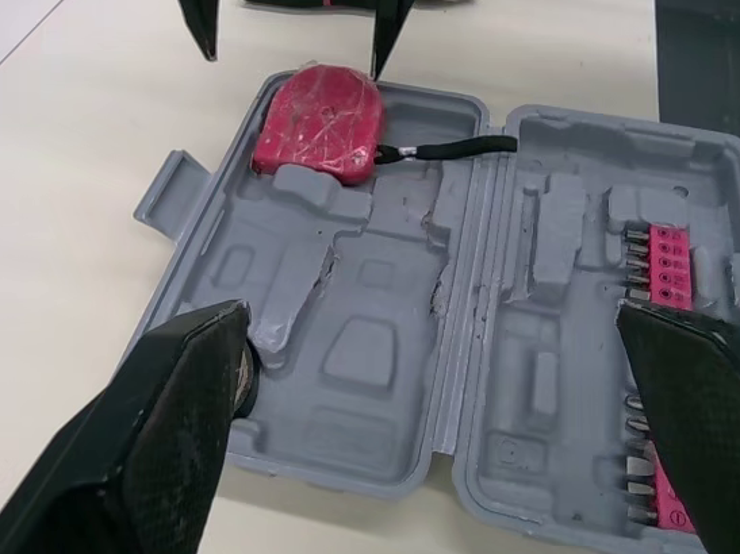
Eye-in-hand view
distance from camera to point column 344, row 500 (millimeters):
194
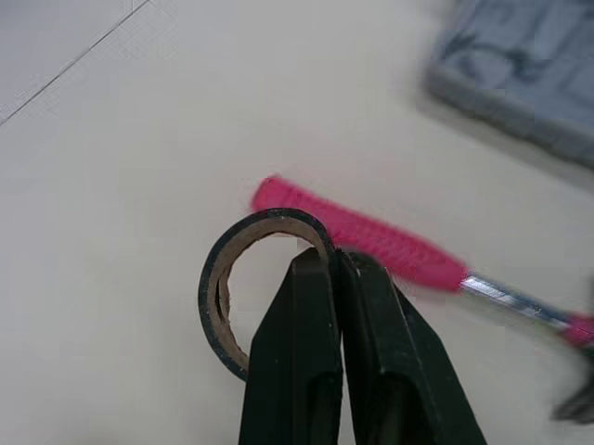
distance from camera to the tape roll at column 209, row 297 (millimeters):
86
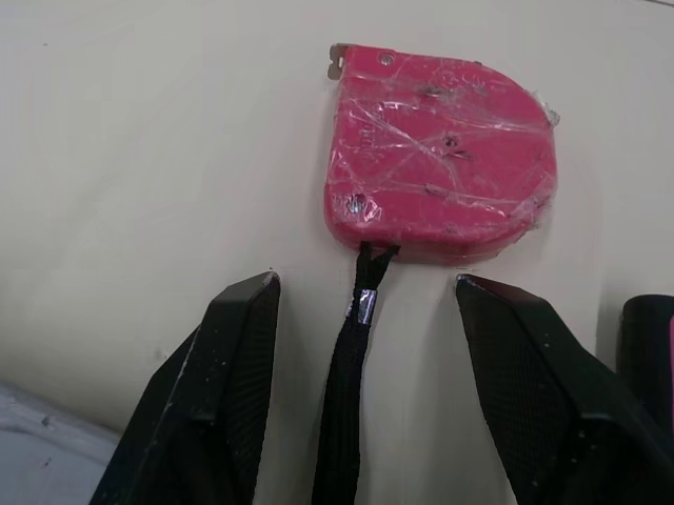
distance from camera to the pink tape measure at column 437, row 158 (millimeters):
105
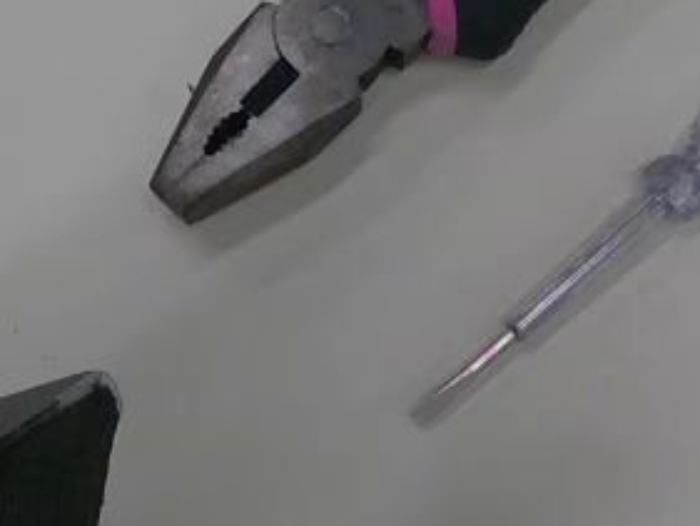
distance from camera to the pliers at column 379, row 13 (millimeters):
184
